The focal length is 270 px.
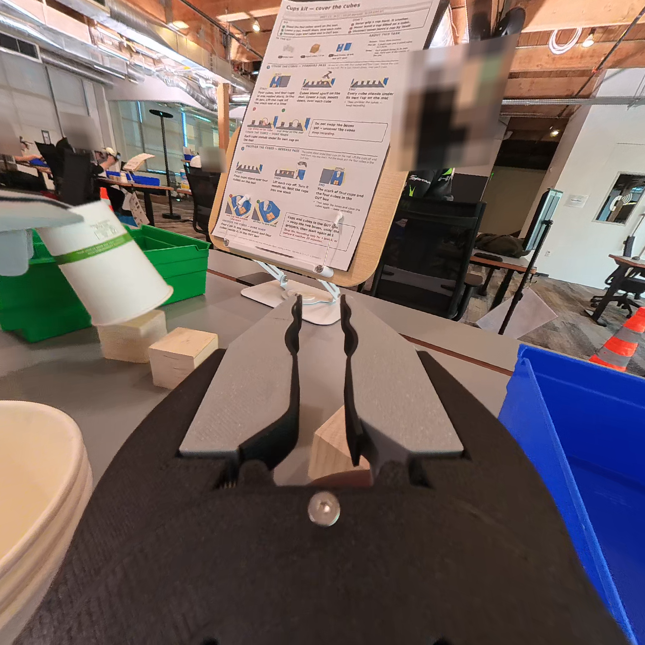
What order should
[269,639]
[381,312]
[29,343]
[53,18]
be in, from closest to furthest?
[269,639]
[29,343]
[381,312]
[53,18]

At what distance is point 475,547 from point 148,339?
1.225 feet

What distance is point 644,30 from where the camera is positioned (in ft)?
11.347

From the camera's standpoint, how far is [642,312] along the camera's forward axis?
4.120 feet

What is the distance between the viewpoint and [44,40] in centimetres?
451.3

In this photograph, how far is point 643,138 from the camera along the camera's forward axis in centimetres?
439.4

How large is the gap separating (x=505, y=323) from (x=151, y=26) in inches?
233.20

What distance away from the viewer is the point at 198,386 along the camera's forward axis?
8.0 centimetres

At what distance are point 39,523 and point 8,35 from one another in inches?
322.77

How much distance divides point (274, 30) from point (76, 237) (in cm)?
52.3

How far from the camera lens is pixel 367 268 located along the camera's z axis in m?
0.405

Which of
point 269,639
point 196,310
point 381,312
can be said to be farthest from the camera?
point 381,312

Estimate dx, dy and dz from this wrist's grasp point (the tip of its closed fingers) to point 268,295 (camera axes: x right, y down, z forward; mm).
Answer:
(-116, -44, 431)

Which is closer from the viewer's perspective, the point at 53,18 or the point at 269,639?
the point at 269,639

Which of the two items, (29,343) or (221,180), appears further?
(221,180)

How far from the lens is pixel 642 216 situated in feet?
15.384

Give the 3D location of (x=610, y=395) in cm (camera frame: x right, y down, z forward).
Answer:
(28.1, 7.1, 26.3)

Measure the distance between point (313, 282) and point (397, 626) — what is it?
69.9 cm

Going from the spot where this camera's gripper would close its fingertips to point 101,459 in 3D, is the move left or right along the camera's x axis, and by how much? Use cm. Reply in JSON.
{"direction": "left", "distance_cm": 17.9}

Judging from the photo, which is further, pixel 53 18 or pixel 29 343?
pixel 53 18

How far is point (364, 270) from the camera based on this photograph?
407 millimetres

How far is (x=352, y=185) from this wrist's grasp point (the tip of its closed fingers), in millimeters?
330

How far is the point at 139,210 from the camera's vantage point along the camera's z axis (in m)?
3.809

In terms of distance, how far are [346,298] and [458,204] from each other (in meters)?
1.408

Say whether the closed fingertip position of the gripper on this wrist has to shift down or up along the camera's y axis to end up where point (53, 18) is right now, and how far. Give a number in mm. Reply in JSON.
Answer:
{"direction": "up", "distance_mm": 4653}

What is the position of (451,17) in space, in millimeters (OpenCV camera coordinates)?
(1542, -3640, 3231)

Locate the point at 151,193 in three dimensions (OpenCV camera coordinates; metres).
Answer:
(-2.598, -1.960, 4.107)
